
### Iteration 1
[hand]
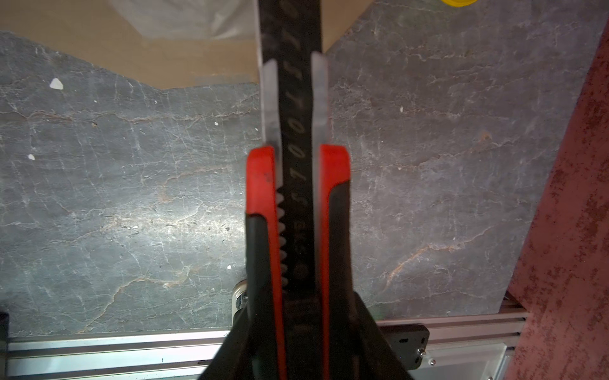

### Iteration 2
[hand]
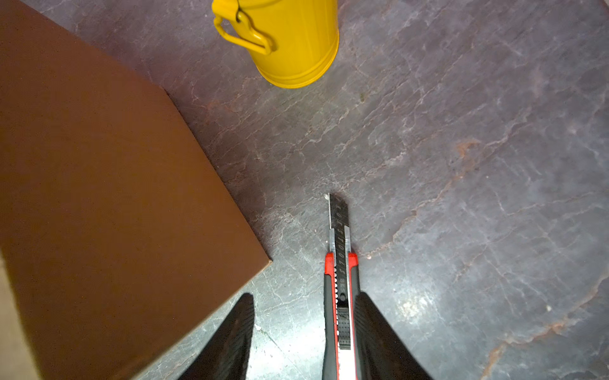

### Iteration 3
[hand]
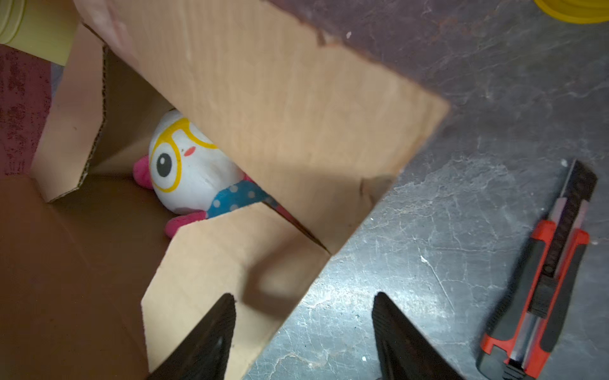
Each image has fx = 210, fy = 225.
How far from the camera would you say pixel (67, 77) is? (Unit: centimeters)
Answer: 15.7 cm.
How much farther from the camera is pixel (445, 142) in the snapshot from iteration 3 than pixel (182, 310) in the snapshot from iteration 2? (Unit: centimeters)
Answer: 11.0 cm.
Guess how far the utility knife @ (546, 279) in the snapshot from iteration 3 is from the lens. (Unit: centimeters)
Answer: 17.7 cm.
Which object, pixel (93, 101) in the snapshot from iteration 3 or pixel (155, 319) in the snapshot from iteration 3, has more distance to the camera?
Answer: Pixel (93, 101) in the snapshot from iteration 3.
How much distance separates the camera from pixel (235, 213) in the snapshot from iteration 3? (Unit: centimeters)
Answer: 9.9 cm.
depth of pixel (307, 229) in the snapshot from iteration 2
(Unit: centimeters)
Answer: 21.1 cm.
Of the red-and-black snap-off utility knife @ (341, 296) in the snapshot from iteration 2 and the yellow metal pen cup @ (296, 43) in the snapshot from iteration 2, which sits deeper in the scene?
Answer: The red-and-black snap-off utility knife.
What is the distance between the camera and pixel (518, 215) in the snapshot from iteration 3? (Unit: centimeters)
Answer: 19.5 cm.
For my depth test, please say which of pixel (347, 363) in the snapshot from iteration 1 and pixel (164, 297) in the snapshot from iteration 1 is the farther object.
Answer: Pixel (164, 297) in the snapshot from iteration 1.
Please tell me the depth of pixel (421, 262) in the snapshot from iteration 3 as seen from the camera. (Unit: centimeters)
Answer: 22.2 cm.
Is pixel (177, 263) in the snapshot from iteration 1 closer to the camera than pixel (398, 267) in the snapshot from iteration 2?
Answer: No.
